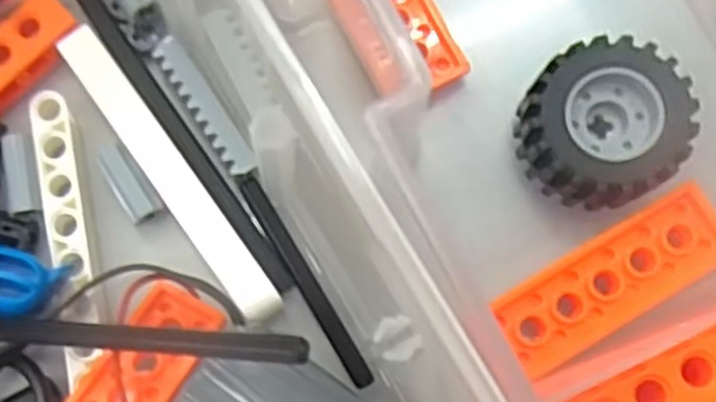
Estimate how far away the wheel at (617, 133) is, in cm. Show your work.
Edge pixels: (513, 124), (700, 126)
Physical size ≈ 3.6 cm
Apparent size = sqrt((700 - 513)^2 + (126 - 124)^2) = 187 px
Focal length ≈ 800 px
Distance from the camera = focal length * physical size / apparent size = 800 * 3.6 / 187 = 15.4 cm
